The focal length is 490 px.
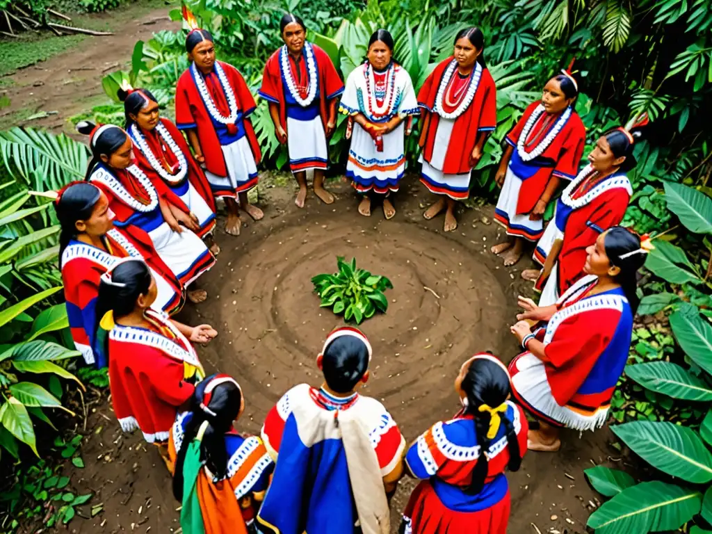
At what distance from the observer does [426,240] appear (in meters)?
4.79

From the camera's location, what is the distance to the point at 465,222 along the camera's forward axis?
496 cm

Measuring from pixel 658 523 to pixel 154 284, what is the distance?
2912 millimetres

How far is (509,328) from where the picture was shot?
396cm

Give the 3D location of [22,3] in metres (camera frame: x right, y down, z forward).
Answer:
(-6.54, -5.17, 9.59)

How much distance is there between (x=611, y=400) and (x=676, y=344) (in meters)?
0.72

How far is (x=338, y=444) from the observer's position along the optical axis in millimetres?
1939

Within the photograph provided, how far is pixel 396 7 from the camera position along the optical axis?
249 inches

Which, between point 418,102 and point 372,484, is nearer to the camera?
point 372,484

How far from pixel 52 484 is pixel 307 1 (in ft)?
20.9

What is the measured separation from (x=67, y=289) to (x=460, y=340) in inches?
108

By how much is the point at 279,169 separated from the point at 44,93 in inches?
176

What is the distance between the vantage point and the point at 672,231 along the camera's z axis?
4.18 m

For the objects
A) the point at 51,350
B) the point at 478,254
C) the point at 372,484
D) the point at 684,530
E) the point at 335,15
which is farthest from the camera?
the point at 335,15

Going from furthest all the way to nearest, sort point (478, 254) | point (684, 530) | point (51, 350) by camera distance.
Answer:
point (478, 254) > point (51, 350) > point (684, 530)

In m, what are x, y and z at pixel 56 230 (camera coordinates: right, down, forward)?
(-2.27, -0.28, 3.71)

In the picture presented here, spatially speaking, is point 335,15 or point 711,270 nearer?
point 711,270

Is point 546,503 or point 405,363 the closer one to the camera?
point 546,503

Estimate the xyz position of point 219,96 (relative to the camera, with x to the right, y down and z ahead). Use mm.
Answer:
(-1167, -1452, 4180)

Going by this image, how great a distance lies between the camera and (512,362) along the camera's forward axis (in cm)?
312

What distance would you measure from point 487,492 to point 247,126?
12.1 ft

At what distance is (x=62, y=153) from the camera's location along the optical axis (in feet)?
14.2

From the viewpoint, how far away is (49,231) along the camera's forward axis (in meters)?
3.68
